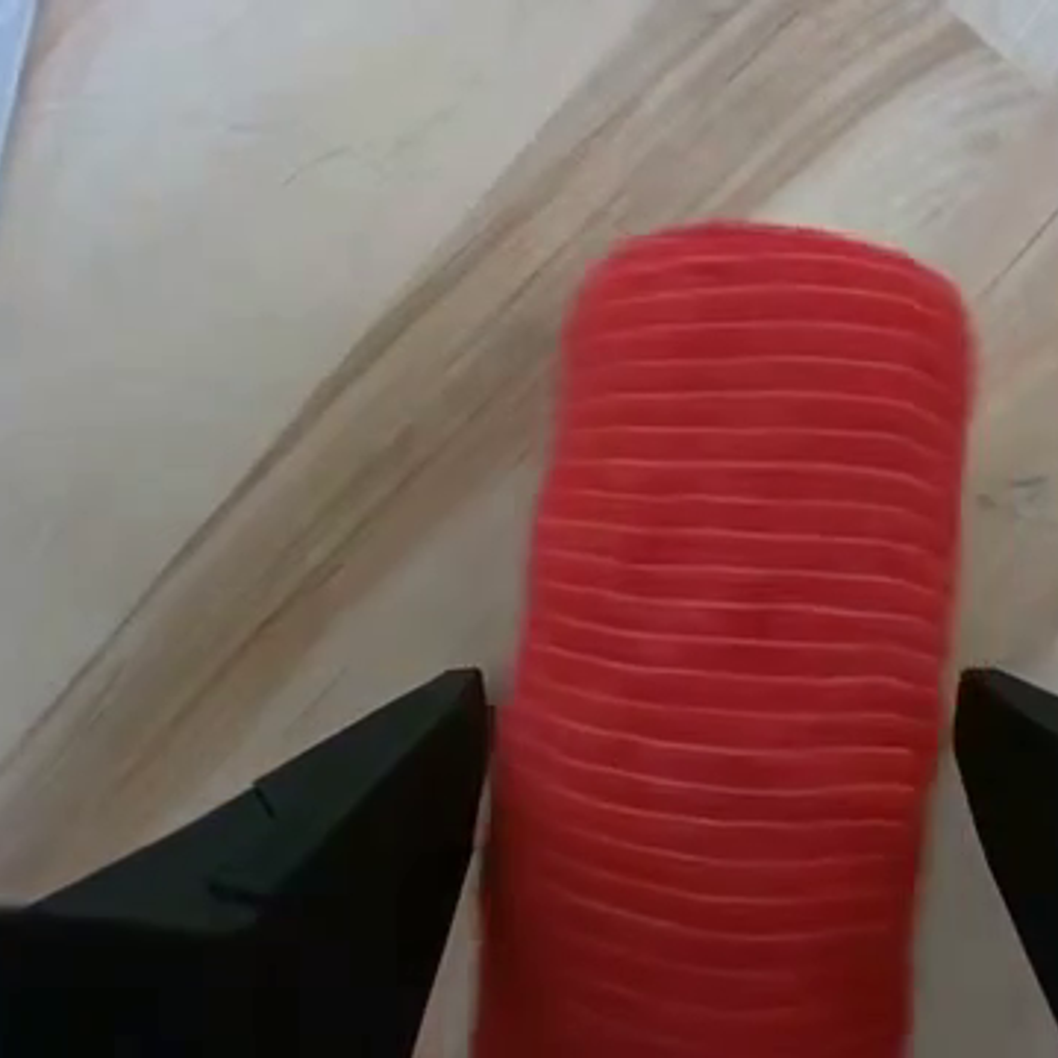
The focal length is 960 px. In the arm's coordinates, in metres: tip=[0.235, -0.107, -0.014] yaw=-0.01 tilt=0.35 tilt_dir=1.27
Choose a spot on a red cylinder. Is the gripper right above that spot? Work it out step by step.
Red cylinder: at (739, 615)
Where the gripper would land: (728, 703)
Error right in the picture ~ -0.003 m
Error up in the picture ~ 0.012 m
Picture right, in the arm's axes = (cos(yaw), sin(yaw)) = (cos(-0.01), sin(-0.01)) = (1.000, -0.010)
Picture up, in the arm's axes = (-sin(yaw), cos(yaw)) = (0.010, 1.000)
Move = error right * picture right + error up * picture up = -0.003 * (1.000, -0.010) + 0.012 * (0.010, 1.000) = (-0.003, 0.012) m
New position = tip + move = (0.235, -0.107) + (-0.003, 0.012) = (0.232, -0.095) m
Length of the move = sqrt((-0.003)**2 + 0.012**2) = 0.012 m
Lined up (within 0.02 m)? 0.012 < 0.02, so yes
